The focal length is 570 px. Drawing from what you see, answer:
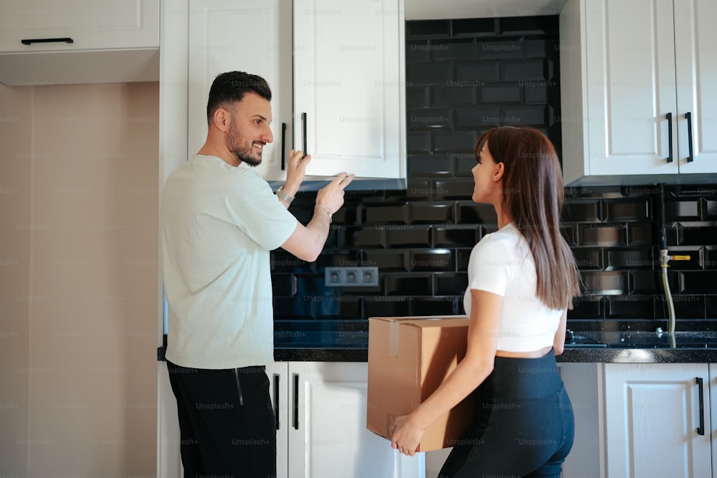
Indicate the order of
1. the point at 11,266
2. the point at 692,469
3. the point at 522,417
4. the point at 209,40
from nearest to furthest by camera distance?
1. the point at 522,417
2. the point at 692,469
3. the point at 209,40
4. the point at 11,266

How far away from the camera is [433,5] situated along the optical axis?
2.52 meters

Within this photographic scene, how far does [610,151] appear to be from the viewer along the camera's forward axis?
2.29m

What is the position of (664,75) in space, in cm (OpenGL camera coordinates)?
(122, 65, -228)

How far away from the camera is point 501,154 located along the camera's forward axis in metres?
1.35

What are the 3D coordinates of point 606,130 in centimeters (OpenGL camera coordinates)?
(100, 44, -229)

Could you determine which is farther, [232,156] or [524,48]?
[524,48]

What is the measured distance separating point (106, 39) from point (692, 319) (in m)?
2.76

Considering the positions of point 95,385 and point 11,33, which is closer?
point 11,33

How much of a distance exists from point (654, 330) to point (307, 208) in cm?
166

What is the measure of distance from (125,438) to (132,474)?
17 centimetres

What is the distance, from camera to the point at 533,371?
4.22ft

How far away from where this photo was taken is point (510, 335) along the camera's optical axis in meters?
1.29

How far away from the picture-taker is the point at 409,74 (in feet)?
8.85

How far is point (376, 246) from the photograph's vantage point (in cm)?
265

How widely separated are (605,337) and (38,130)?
2870 mm

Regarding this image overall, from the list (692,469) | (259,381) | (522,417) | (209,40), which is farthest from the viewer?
(209,40)

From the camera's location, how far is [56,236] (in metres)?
2.78

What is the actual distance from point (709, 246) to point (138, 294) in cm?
264

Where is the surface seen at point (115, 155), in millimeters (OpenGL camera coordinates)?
(-1177, 407, -2766)

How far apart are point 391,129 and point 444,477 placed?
56.8 inches

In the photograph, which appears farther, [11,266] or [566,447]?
[11,266]

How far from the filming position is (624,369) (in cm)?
199
